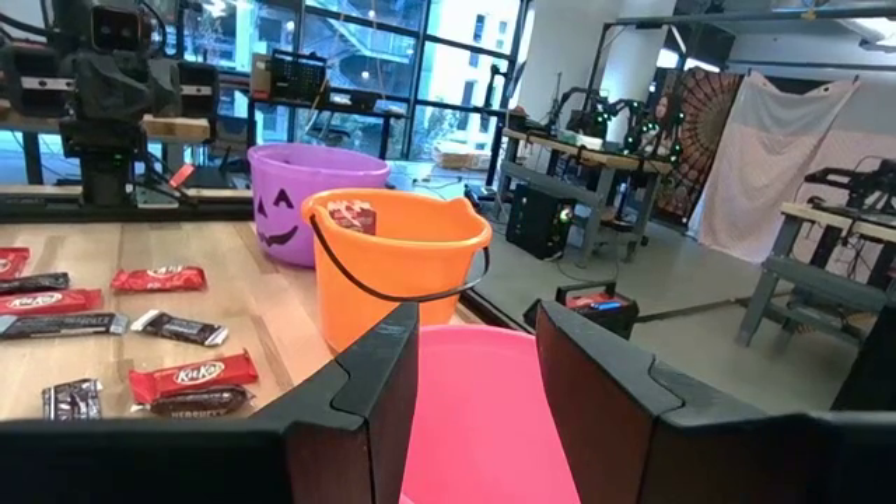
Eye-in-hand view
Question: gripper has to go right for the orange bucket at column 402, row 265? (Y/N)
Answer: N

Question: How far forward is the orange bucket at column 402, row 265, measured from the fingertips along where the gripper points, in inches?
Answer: 8.5

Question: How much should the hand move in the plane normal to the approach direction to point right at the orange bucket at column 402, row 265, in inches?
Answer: left: 1.7 and down: 2.9

